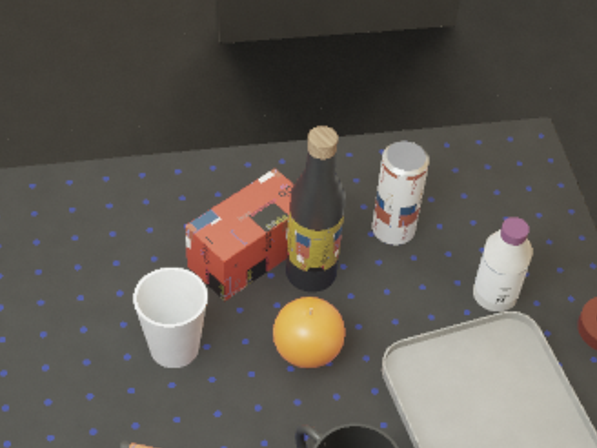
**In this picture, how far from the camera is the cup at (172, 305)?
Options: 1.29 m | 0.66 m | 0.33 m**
1.29 m

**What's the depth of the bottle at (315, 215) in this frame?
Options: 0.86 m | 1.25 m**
1.25 m

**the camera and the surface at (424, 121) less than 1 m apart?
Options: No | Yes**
No

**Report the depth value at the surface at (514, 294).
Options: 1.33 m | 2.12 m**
1.33 m

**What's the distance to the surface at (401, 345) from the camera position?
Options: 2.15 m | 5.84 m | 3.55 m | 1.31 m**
1.31 m

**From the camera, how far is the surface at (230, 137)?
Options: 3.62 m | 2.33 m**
2.33 m

